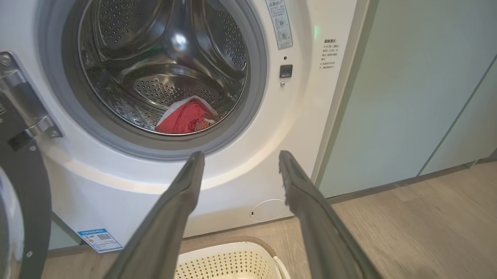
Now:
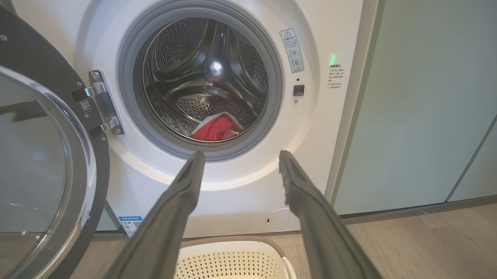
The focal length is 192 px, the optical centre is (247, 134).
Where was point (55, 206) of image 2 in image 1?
out of view
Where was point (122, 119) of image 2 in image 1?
[57, 117]
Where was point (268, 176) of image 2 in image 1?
[253, 170]
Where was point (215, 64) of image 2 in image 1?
[177, 37]
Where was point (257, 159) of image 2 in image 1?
[238, 152]
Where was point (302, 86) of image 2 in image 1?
[290, 66]
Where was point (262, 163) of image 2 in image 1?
[245, 156]
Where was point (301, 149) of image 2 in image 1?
[289, 138]
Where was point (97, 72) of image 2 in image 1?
[6, 54]
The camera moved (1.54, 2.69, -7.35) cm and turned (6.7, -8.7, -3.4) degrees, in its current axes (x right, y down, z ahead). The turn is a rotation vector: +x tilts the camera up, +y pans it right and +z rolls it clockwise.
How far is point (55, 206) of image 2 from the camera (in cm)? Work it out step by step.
Same point in image 1: out of view, so can't triangulate
Depth ≈ 29.7 cm
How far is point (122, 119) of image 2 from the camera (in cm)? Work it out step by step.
Same point in image 1: (57, 117)
Lens distortion: too large to triangulate
Depth ≈ 41.8 cm
